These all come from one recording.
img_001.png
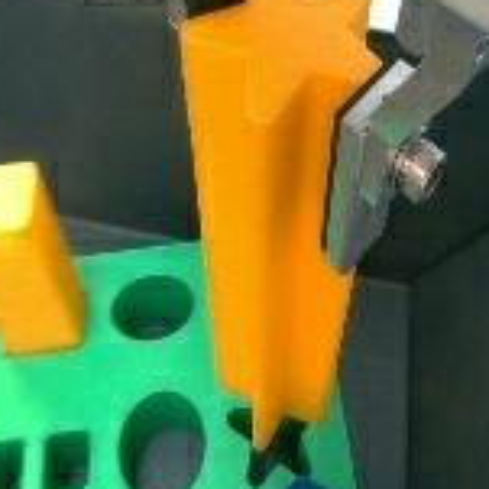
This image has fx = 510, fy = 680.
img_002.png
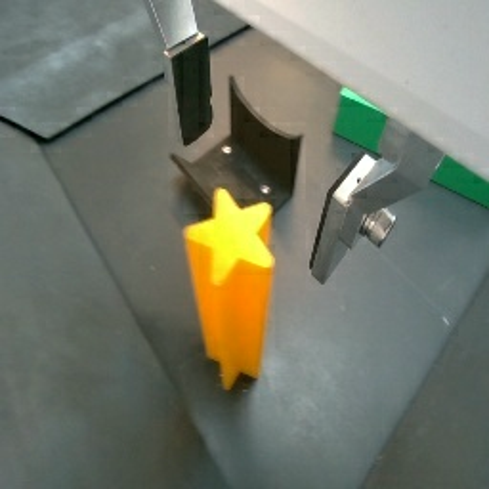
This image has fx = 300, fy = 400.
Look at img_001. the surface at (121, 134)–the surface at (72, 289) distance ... 11.4 cm
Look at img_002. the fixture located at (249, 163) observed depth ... 40.8 cm
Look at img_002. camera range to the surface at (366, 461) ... 25.6 cm
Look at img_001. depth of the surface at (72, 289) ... 31.7 cm
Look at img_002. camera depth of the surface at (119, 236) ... 36.5 cm
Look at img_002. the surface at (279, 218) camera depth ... 37.4 cm
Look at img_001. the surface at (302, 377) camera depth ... 21.3 cm
